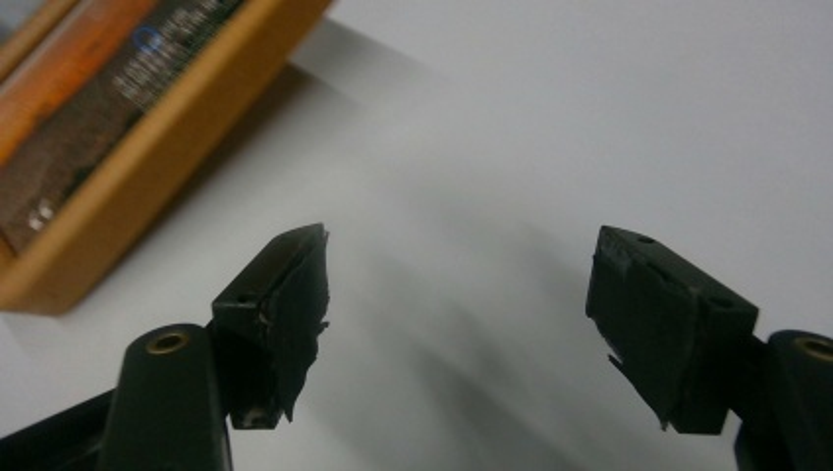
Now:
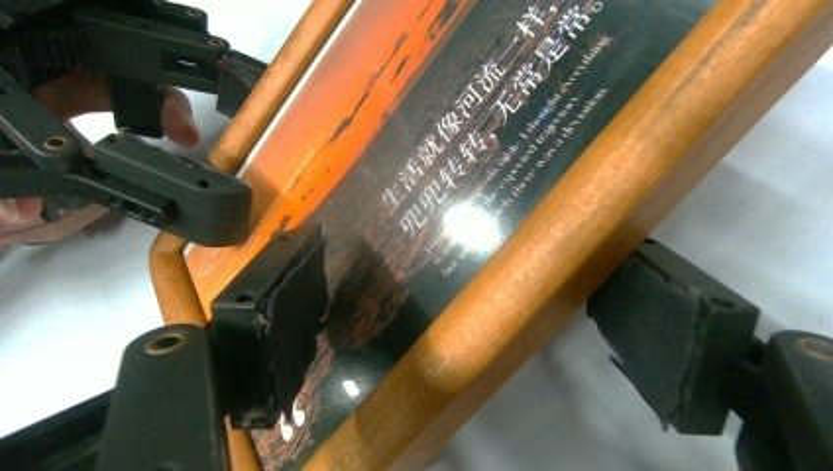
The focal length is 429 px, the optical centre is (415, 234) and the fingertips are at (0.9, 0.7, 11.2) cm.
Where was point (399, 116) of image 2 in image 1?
[134, 38]
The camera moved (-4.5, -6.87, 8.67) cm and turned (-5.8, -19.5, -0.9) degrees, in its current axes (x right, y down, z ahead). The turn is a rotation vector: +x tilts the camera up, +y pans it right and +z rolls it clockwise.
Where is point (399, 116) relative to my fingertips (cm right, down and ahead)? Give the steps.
Match in image 1: (134, 38)
Lens distortion: small
Without the rotation = (134, 38) rotated by (5.8, 19.5, 0.9) degrees = (305, 13)
Disparity in y = 13 − 116 = -103 px
Pixels from centre = 13 − 234 = -221 px
Depth = (focal length × move down − pixels from centre × move ahead) ÷ disparity = (429 × (-6.87) − (-221) × 8.67) ÷ (-103) = (-2947.23 − (-1916.07)) ÷ (-103) = -1031.16 ÷ (-103) = 10.0 cm
Right of the camera = (x − centre x) × depth ÷ focal length = (399 − 415) × 10.0 ÷ 429 = -0.4 cm
Down from the camera = (y − centre y) × depth ÷ focal length = (116 − 234) × 10.0 ÷ 429 = -2.8 cm
Offset = (right, down, depth) − fingertips = (-0.4, -2.8, 10.0) − (0.9, 0.7, 11.2) = (-1.3, -3.5, -1.2) cm
Would closing now pinch that exact spot? no
